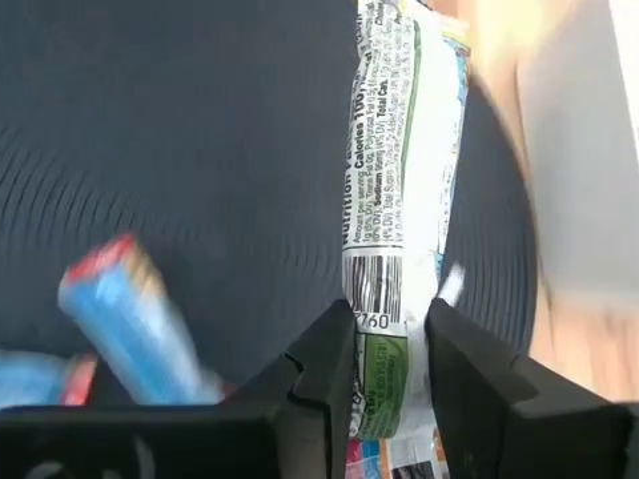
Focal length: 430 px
* **proximity winner the white-green bar at pixel (392, 186) vs pixel (581, 173):** the white-green bar at pixel (392, 186)
* **depth at pixel (132, 362):** 188 millimetres
* **pixel (191, 202) ↔ the white-green bar at pixel (392, 186) distance:** 151 millimetres
* **pixel (112, 358) depth (from camera):** 192 millimetres
* **measured depth of pixel (566, 145):** 246 millimetres
* **pixel (191, 202) camera distance:** 226 millimetres
* **pixel (473, 212)/pixel (89, 427) closer to camera:** pixel (89, 427)
